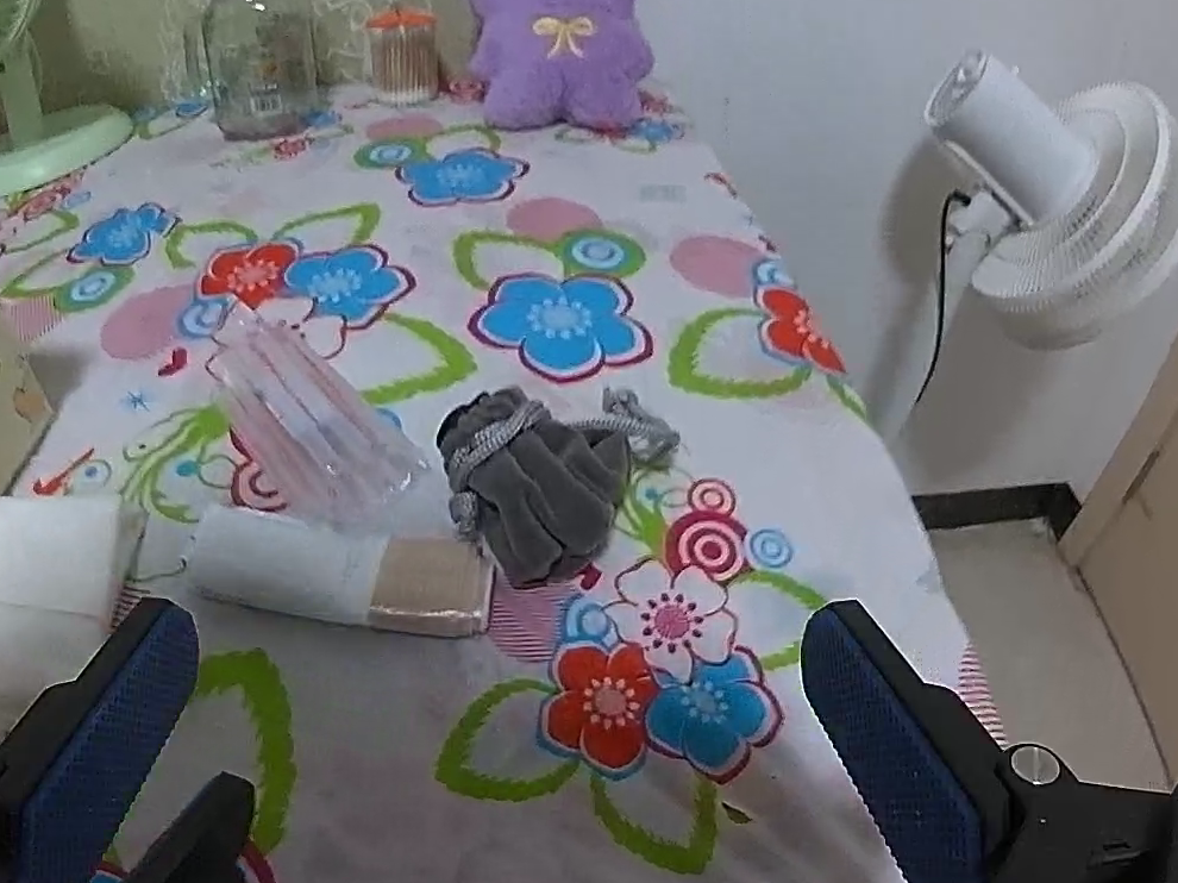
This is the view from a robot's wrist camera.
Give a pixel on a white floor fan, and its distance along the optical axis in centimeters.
(1061, 202), 49.2 centimetres
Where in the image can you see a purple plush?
(557, 17)
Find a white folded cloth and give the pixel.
(17, 594)
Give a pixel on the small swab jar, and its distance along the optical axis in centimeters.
(403, 52), 55.1 centimetres
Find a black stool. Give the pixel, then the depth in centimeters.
Not in view.
